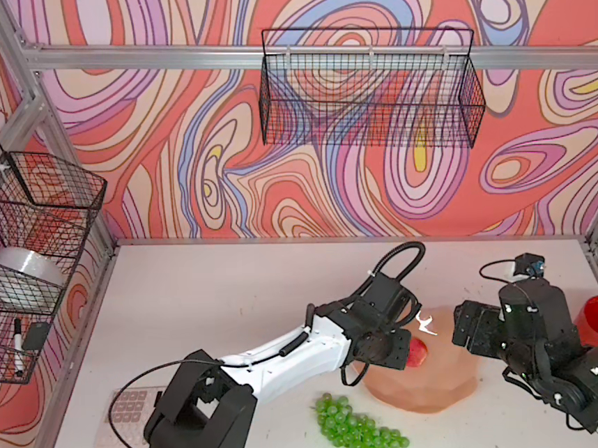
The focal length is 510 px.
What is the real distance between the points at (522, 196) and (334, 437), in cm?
71.0
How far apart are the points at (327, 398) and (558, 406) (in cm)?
46.6
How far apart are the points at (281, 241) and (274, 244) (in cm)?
1.7
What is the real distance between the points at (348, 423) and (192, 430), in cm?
40.2
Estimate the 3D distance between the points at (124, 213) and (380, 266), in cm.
73.6
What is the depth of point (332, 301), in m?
0.714
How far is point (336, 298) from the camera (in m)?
1.128
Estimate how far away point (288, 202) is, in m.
1.203
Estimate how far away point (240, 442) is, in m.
0.533
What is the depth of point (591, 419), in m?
0.522
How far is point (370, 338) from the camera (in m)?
0.685
